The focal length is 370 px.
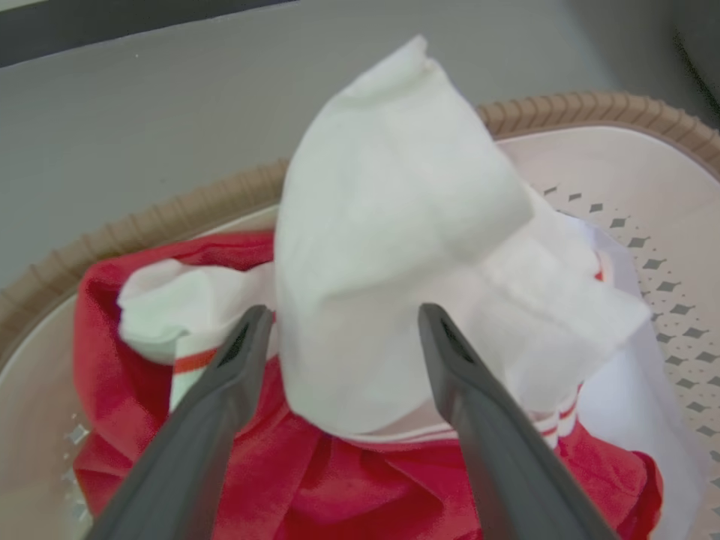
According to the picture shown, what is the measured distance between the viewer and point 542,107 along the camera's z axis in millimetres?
146

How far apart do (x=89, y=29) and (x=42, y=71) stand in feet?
0.17

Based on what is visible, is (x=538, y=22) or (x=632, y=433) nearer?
(x=632, y=433)

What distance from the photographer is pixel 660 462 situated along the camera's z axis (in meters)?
0.19

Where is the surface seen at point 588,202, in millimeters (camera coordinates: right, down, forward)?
(116, -34, 192)

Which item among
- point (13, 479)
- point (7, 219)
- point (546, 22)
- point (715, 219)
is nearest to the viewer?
point (13, 479)

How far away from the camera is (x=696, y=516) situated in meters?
0.17

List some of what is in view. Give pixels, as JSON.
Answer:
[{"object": "clothing", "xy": [382, 481]}]

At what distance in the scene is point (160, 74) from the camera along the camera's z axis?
28.3 cm

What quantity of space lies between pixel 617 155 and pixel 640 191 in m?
0.02

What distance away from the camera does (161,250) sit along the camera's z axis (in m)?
0.11

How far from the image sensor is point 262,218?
0.13 meters

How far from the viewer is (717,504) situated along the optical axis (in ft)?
0.56

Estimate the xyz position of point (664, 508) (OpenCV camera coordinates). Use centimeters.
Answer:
(15.5, 12.1, 18.1)

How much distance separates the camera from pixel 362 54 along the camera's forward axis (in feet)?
1.06

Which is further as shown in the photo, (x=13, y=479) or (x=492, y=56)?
(x=492, y=56)

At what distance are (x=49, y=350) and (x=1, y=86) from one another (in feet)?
0.93

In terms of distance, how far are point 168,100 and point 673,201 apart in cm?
32.5
